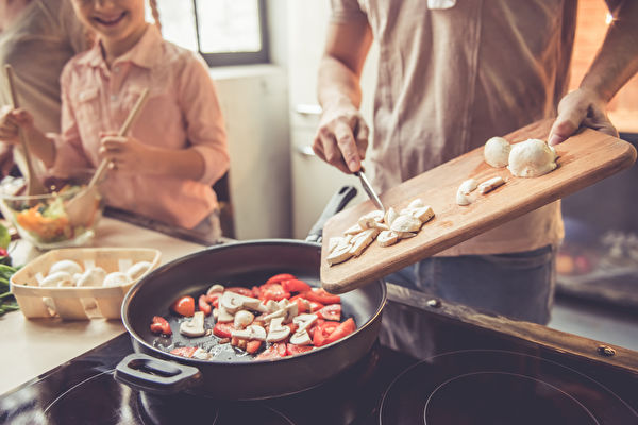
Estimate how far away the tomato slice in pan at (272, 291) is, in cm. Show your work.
Endpoints: (259, 295), (290, 294)
Physical span ≈ 5.6 cm
Span in pixels = √((290 - 259)² + (295 - 294)²) = 31 px
Focal length ≈ 460 px
Distance = focal length × physical span / span in pixels = 460 × 5.6 / 31 = 83.1 cm
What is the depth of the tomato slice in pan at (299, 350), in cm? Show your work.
Endpoints: (286, 347), (312, 349)
Physical span ≈ 3.8 cm
Span in pixels = √((312 - 286)² + (349 - 347)²) = 26 px
Distance = focal length × physical span / span in pixels = 460 × 3.8 / 26 = 67.2 cm
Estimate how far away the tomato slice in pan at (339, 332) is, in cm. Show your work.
Endpoints: (326, 340), (355, 322)
Physical span ≈ 5.1 cm
Span in pixels = √((355 - 326)² + (340 - 322)²) = 34 px
Distance = focal length × physical span / span in pixels = 460 × 5.1 / 34 = 69.0 cm
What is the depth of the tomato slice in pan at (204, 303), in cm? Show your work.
Endpoints: (199, 297), (211, 314)
Physical span ≈ 3.5 cm
Span in pixels = √((211 - 199)² + (314 - 297)²) = 21 px
Distance = focal length × physical span / span in pixels = 460 × 3.5 / 21 = 76.7 cm
